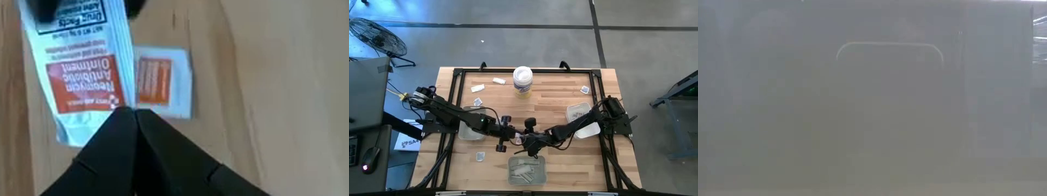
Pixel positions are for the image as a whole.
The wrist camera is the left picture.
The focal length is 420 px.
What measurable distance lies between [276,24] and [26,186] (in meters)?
0.136

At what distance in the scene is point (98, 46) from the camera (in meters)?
0.107

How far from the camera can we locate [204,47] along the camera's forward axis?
0.659 feet

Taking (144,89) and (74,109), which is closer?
(74,109)

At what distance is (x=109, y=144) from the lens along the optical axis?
83 millimetres

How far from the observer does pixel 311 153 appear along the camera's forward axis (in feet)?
0.646

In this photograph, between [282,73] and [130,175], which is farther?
[282,73]

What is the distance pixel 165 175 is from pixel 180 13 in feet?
0.449

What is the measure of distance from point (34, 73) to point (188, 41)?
0.074 m

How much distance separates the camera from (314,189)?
0.194 meters

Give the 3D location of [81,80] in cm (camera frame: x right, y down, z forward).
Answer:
(-2.5, -0.5, 11.1)

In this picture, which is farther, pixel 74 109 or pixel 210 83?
pixel 210 83

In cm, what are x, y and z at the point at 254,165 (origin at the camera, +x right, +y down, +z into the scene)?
(3.3, 2.8, 19.4)

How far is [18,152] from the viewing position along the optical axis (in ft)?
0.615

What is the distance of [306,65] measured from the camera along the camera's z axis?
0.665 feet

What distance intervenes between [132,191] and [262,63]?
0.472 ft

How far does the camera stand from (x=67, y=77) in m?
0.111
